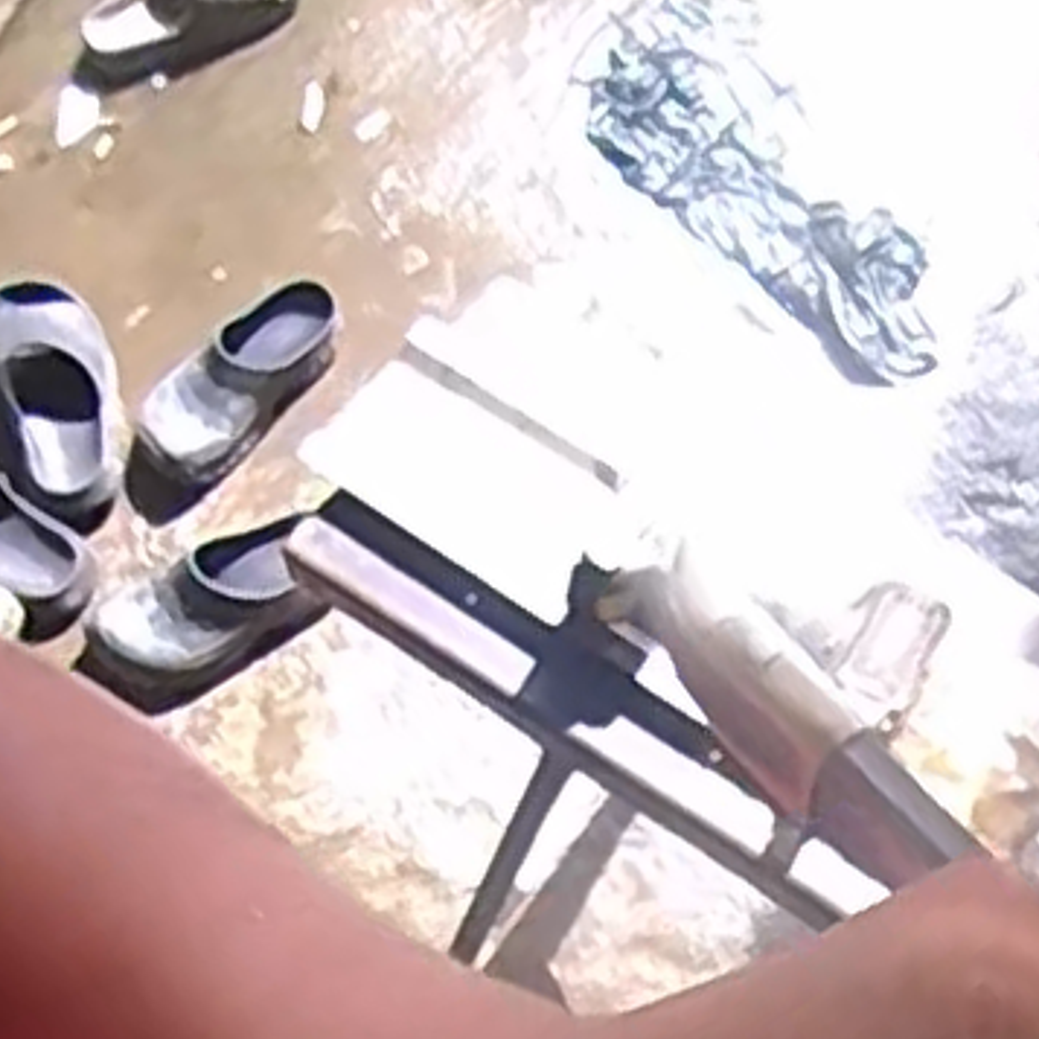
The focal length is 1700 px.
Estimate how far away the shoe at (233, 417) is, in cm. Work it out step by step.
Edge pixels: (129, 492), (330, 291)
True size across the view ≈ 29.5 cm
Size in pixels = √((330 - 129)² + (492 - 291)²) = 284 px
Depth = focal length × true size / size in pixels = 1700 × 29.5 / 284 = 176.6 cm
